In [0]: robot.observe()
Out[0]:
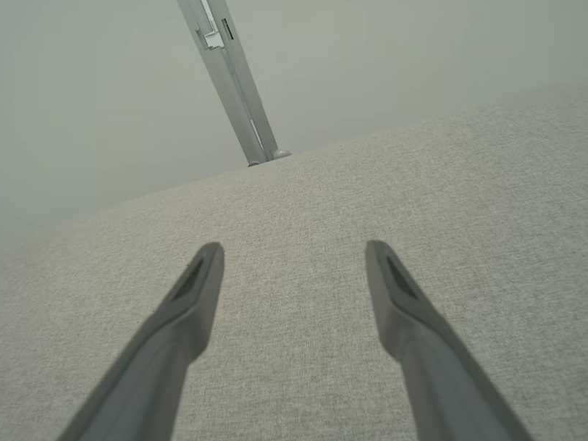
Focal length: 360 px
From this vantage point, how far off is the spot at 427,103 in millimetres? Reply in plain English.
682 mm or so.

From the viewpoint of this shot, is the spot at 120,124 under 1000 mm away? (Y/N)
Y

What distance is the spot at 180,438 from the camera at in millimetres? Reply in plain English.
I'd say 185 mm.

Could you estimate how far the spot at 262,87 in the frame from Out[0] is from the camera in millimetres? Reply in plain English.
Roughly 685 mm.

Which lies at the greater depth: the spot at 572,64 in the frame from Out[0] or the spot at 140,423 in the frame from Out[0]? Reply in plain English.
I'd go with the spot at 572,64 in the frame from Out[0].

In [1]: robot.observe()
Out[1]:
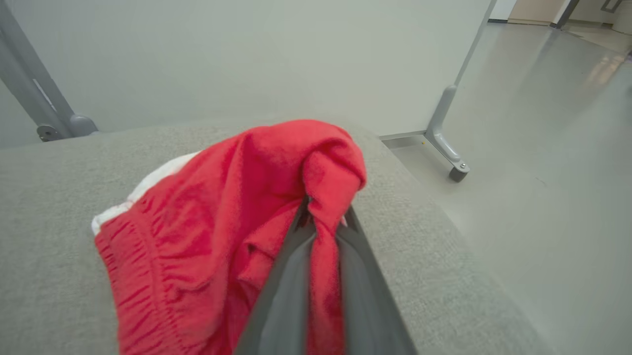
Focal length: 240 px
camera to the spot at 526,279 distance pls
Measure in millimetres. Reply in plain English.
Somewhere near 575 mm.

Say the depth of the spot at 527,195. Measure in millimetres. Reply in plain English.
The camera is 766 mm from the spot at 527,195.

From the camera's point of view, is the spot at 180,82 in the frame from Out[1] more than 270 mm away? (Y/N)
Y

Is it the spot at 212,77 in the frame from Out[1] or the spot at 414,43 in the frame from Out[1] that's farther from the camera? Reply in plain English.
The spot at 414,43 in the frame from Out[1] is further.

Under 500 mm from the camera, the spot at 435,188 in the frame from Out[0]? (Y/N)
Y

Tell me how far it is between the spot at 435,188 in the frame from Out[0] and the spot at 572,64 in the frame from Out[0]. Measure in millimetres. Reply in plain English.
That's roughly 565 mm.

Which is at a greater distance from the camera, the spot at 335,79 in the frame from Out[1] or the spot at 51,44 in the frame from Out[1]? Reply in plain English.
Probably the spot at 335,79 in the frame from Out[1].

